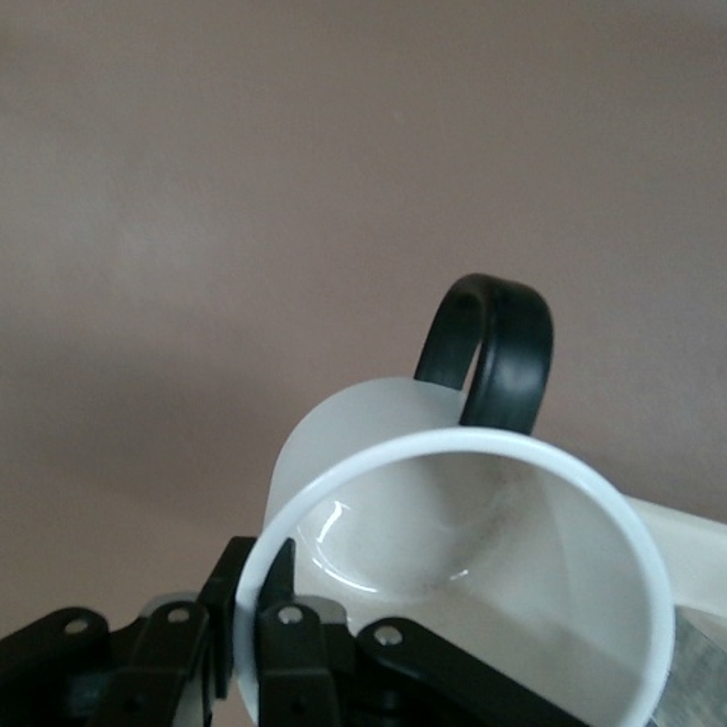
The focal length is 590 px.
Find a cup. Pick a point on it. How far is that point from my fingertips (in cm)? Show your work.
Where the fingertips would meet: pixel (255, 591), depth: about 16.4 cm
Cup: pixel (417, 496), depth: about 19.2 cm
Ahead = object depth - fingertip depth = 19.2 - 16.4 = 2.8 cm
Right of the fingertips: about 5.1 cm
Down from the fingertips: about -2.1 cm
Straight-line distance = sqrt(ahead^2 + right^2 + down^2) = sqrt(2.8^2 + 5.1^2 + (-2.1)^2) = 6.2 cm
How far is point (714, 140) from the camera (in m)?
0.390
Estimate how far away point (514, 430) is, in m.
0.126
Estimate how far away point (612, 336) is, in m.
0.399
